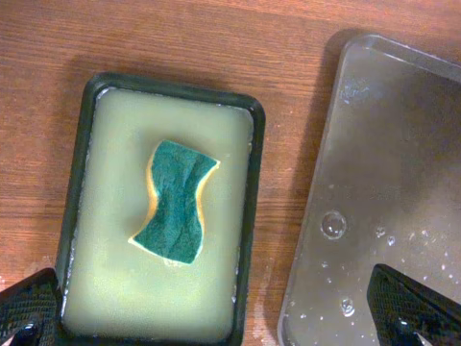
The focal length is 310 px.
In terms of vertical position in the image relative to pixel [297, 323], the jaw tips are further up.
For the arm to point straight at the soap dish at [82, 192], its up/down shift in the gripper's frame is 9.3cm down.
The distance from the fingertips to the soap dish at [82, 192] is 27.8cm.
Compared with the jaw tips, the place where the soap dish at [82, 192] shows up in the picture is higher.
